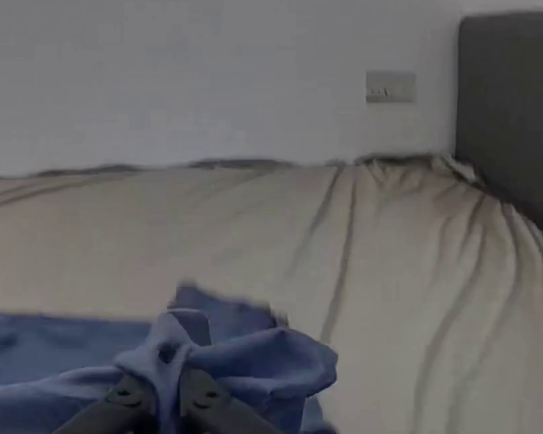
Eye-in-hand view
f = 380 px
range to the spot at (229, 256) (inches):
28.4
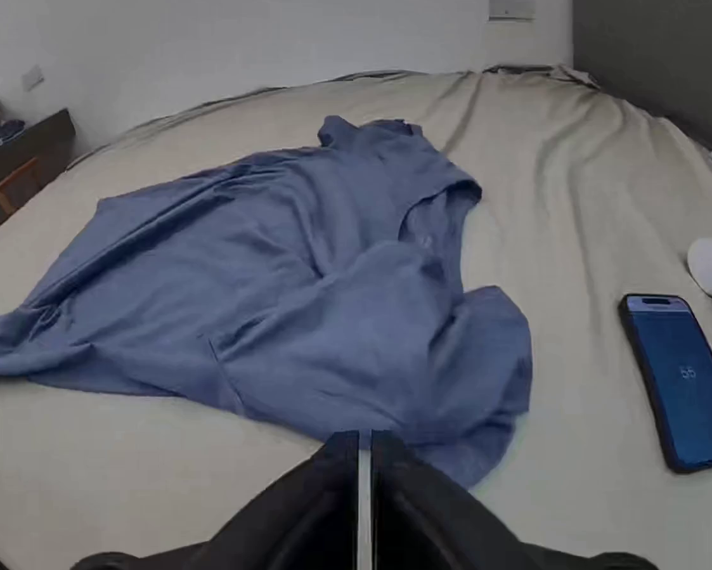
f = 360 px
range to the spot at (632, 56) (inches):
26.8
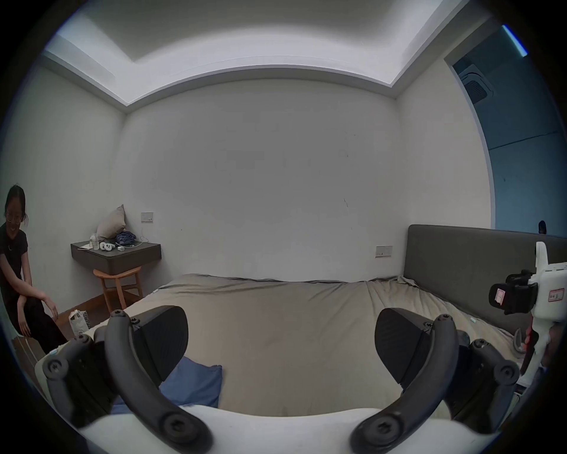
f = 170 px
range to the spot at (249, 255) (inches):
51.0
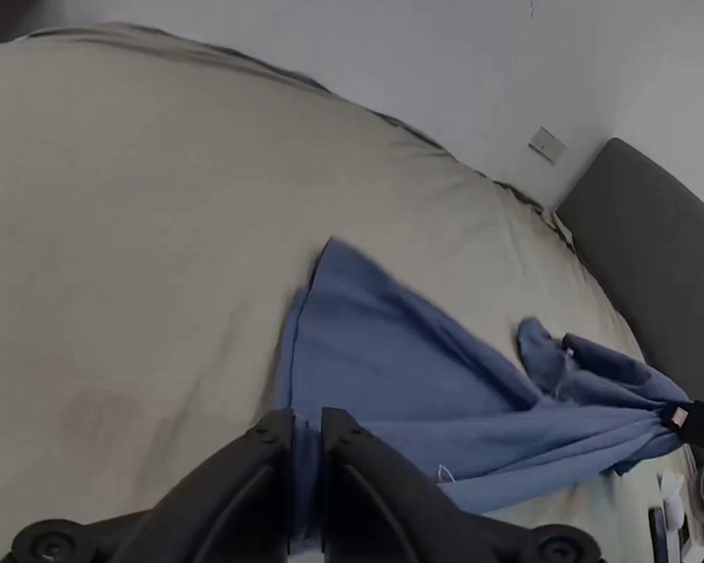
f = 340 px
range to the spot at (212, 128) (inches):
18.6
